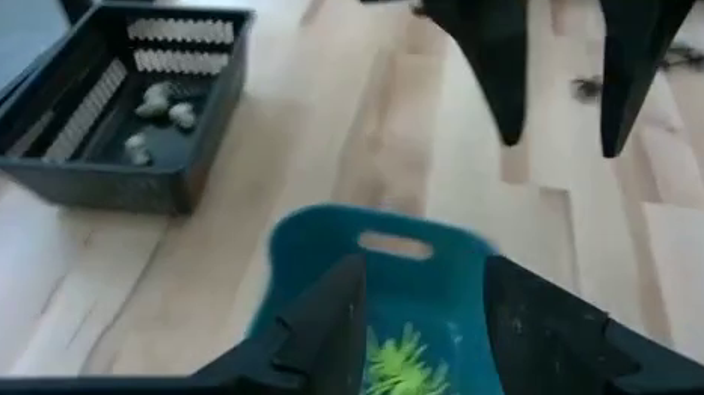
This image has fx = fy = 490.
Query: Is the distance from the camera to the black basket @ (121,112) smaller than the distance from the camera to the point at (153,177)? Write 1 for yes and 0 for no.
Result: 0
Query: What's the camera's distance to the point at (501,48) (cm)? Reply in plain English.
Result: In this image, the depth of the point at (501,48) is roughly 22.0cm.
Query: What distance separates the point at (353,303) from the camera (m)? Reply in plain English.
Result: From where the picture was taken, the point at (353,303) is about 0.082m away.
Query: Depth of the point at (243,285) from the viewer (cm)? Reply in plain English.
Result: The point at (243,285) lies at roughly 25.8cm from the camera.
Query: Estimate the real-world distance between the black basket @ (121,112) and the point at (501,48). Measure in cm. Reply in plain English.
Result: Measured point to point, the black basket @ (121,112) and the point at (501,48) are 25.9cm apart.
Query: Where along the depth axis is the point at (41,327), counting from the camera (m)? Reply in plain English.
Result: The point at (41,327) lies at roughly 0.246m from the camera.
